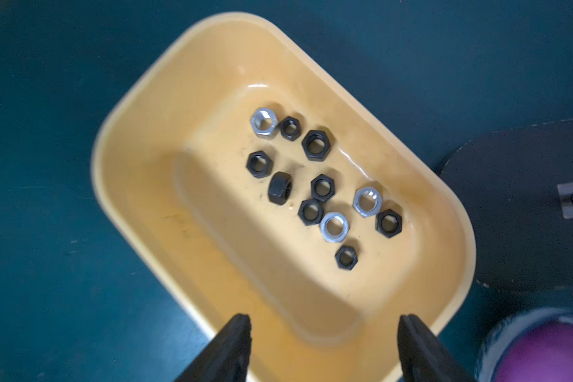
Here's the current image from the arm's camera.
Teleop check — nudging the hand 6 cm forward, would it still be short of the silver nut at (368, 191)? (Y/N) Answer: Y
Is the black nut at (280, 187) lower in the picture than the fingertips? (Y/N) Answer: N
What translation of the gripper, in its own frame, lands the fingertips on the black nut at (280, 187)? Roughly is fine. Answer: left: 3 cm, then up: 1 cm, then forward: 11 cm
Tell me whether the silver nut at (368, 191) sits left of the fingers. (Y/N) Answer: N
